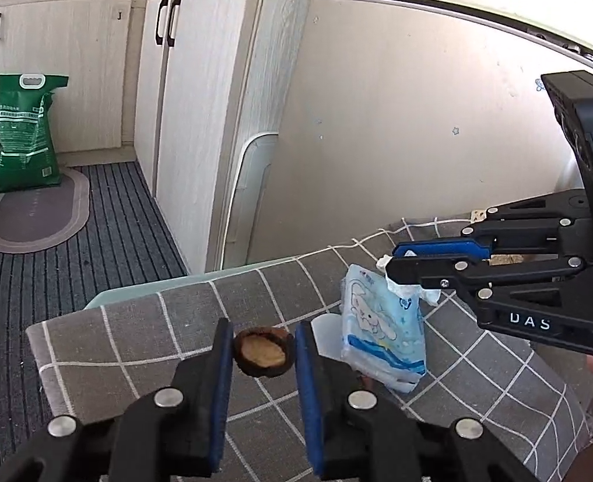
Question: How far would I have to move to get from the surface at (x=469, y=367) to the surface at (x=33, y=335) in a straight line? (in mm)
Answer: 257 mm.

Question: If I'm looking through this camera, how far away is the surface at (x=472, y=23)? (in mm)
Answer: 247 mm.

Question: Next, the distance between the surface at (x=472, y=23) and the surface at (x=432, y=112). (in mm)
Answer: 97 mm.

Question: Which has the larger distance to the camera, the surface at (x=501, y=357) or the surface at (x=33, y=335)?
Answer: The surface at (x=501, y=357).

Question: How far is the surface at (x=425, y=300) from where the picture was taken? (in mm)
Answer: 242 mm.

